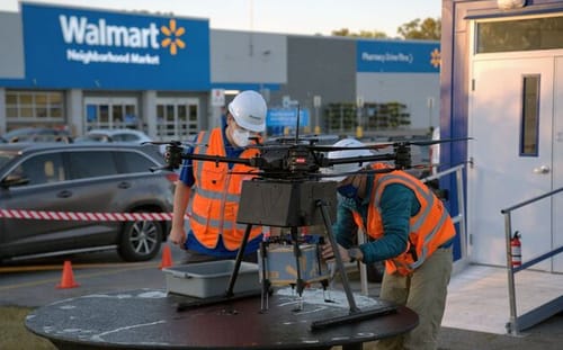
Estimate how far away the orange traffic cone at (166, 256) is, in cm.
1250.8
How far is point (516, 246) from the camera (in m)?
8.648
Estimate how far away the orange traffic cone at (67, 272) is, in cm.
1132.8
